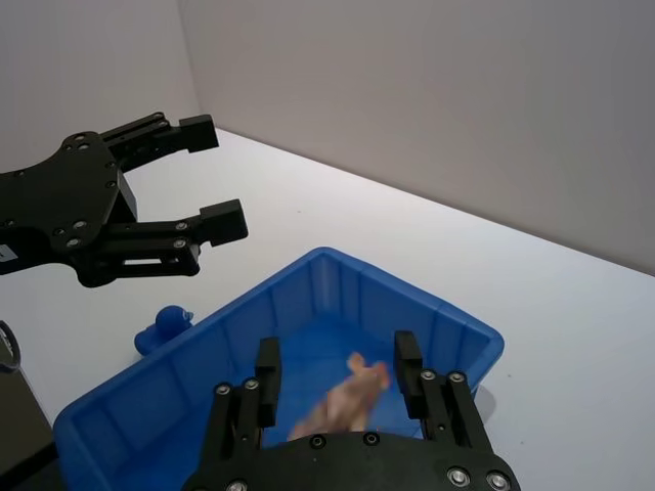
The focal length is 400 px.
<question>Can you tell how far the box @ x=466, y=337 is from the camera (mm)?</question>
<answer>Approximately 293 mm.</answer>
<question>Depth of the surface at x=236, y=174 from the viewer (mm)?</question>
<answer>The camera is 673 mm from the surface at x=236, y=174.</answer>
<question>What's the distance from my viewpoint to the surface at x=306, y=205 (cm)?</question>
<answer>Roughly 58.2 cm.</answer>
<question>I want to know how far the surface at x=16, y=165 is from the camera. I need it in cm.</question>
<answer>The camera is 68.1 cm from the surface at x=16, y=165.</answer>
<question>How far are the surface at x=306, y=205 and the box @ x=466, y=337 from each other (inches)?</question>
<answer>Around 13.4 in.</answer>
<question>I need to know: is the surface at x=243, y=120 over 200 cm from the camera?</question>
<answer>no</answer>
